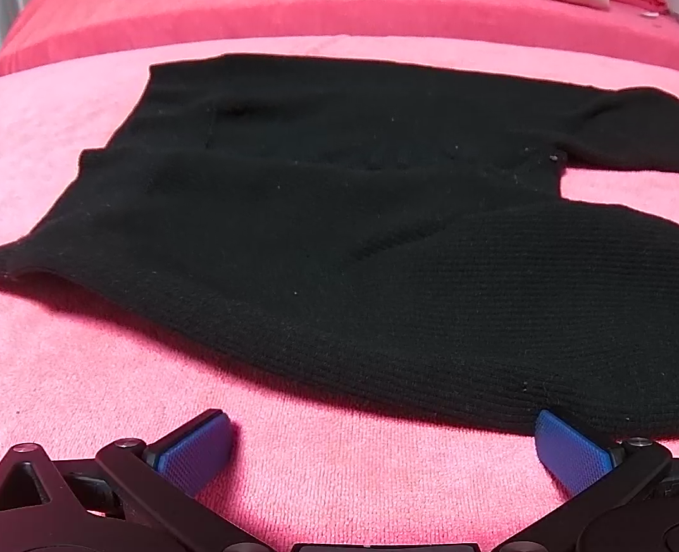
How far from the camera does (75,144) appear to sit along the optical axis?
0.325 m

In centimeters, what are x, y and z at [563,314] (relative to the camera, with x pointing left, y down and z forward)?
(-8.9, 1.4, 17.4)

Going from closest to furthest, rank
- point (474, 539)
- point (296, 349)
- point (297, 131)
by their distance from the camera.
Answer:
point (474, 539) → point (296, 349) → point (297, 131)

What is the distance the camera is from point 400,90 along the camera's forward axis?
1.126 ft

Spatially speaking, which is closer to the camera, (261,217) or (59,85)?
(261,217)

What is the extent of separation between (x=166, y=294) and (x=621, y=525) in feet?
0.551

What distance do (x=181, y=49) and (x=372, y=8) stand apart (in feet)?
1.736

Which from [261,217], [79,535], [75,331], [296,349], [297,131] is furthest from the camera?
[297,131]

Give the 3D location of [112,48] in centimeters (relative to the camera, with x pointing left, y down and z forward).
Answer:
(50.8, -50.3, 87.1)

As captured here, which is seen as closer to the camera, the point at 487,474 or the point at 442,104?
the point at 487,474

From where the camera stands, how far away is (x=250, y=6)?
84.6cm

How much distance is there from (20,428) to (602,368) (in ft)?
0.749

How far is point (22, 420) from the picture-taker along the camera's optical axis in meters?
0.154

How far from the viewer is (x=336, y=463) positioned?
14.6cm

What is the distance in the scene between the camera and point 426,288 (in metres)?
0.188

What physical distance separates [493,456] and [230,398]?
95 mm

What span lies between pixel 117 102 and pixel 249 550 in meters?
0.408

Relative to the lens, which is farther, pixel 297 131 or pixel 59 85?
pixel 59 85

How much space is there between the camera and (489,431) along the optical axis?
0.498 feet

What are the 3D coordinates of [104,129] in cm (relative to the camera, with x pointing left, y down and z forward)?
(19.1, -11.9, 33.7)

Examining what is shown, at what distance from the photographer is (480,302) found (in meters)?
0.181

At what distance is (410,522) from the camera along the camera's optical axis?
13.0cm
